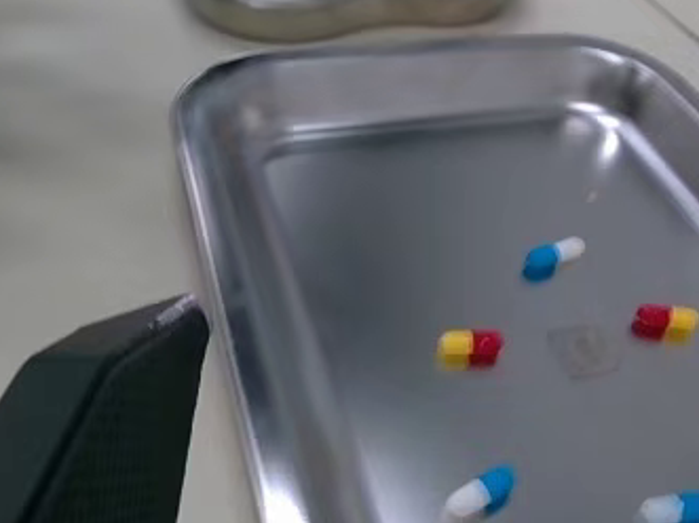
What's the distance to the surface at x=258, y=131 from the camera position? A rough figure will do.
32 cm

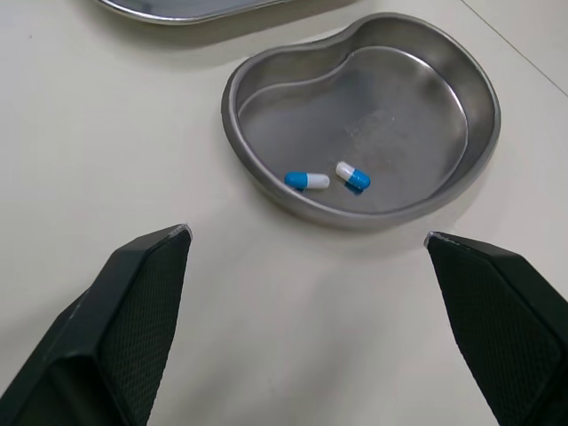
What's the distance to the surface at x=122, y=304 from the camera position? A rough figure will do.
6 cm

